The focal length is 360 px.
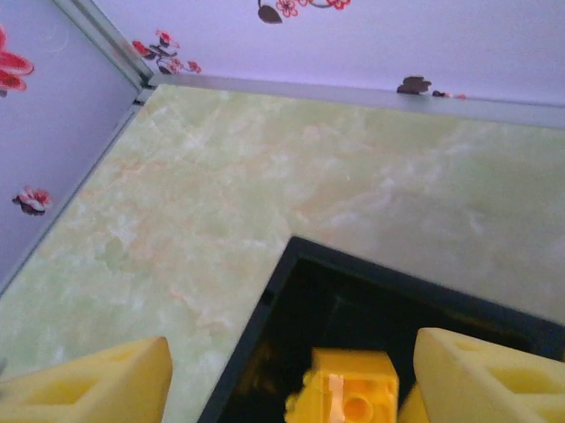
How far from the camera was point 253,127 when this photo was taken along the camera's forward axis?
356mm

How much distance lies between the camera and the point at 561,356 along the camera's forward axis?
4.76 inches

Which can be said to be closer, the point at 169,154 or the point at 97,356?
the point at 97,356

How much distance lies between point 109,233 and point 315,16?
0.942 ft

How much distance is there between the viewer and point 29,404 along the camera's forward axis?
0.06 meters

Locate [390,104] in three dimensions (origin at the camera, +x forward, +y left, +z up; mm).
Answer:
(316, -97, 96)

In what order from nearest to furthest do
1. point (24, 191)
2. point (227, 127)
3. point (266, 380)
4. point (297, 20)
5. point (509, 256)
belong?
point (266, 380)
point (509, 256)
point (297, 20)
point (227, 127)
point (24, 191)

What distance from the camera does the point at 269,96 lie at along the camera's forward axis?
368mm

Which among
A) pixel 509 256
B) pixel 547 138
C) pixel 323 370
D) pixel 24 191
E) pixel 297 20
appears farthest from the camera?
pixel 24 191

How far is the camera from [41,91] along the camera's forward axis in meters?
0.45

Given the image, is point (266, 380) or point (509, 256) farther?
point (509, 256)

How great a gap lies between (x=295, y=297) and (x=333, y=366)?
0.04 m

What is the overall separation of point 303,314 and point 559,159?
0.19 metres

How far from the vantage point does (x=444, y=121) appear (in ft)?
0.90

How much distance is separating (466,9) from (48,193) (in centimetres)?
52.2

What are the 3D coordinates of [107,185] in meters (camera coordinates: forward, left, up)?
(0.406, 0.200, 0.029)

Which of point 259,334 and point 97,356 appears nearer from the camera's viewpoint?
point 97,356

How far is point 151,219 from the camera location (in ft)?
1.15

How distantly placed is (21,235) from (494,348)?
560 mm

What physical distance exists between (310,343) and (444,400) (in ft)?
0.48

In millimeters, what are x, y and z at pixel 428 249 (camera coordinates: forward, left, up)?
(233, -96, -25)

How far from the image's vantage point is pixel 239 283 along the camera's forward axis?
0.28 metres

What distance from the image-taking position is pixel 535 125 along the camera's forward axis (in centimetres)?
24.6
